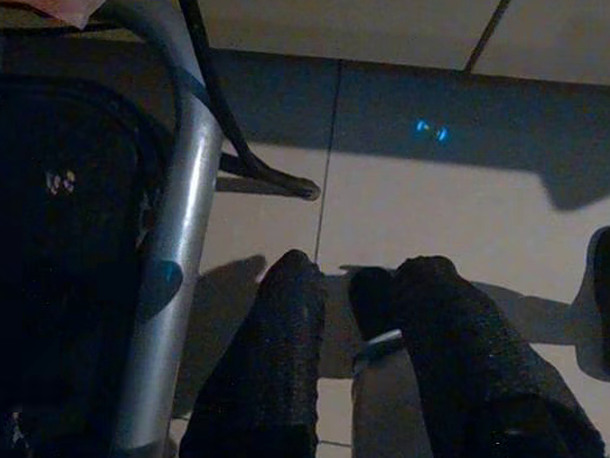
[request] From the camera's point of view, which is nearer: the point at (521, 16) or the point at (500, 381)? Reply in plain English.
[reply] The closer one is the point at (500, 381).
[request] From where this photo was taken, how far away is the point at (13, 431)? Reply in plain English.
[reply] The point at (13, 431) sits about 23.3 centimetres away.
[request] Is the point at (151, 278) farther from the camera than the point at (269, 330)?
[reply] yes
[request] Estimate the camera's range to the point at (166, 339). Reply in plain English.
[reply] 20.7 centimetres, roughly.
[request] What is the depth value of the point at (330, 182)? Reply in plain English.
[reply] The point at (330, 182) sits about 62.0 centimetres away.
